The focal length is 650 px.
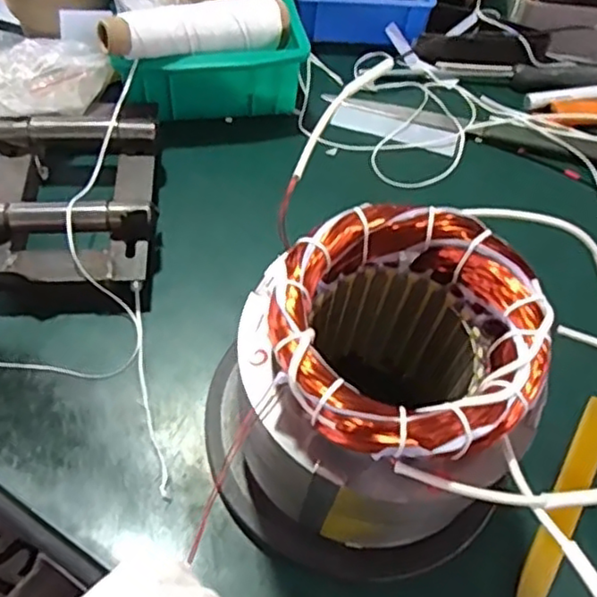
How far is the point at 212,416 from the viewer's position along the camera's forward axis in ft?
1.445

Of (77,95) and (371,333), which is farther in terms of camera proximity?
(77,95)

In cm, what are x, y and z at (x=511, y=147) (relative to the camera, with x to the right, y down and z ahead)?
(20.1, -14.5, 62.0)

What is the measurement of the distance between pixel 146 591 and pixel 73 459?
201mm

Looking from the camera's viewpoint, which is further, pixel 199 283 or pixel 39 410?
pixel 199 283

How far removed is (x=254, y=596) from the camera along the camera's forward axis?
0.391 meters

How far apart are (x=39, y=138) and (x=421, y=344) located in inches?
14.20

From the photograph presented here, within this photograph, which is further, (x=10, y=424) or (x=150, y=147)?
(x=150, y=147)

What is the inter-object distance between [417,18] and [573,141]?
0.204 meters

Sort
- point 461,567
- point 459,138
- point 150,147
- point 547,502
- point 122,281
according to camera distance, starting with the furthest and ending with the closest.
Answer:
1. point 459,138
2. point 150,147
3. point 122,281
4. point 461,567
5. point 547,502

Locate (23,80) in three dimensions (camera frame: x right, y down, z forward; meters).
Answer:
(-0.228, -0.181, 0.515)

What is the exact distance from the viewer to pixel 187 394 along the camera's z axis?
46.1cm

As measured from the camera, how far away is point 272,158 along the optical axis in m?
0.600

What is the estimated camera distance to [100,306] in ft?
1.602

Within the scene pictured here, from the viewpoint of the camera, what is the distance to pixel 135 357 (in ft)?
1.542

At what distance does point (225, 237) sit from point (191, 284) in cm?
5.6

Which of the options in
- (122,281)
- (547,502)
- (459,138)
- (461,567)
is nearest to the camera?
(547,502)

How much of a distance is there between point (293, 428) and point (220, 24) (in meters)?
0.390

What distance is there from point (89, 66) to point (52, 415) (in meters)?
0.306

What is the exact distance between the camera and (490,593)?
397 mm

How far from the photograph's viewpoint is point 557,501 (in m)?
0.266

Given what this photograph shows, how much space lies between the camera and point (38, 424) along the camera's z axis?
432 millimetres

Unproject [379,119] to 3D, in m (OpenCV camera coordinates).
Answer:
(0.078, -0.175, 0.627)
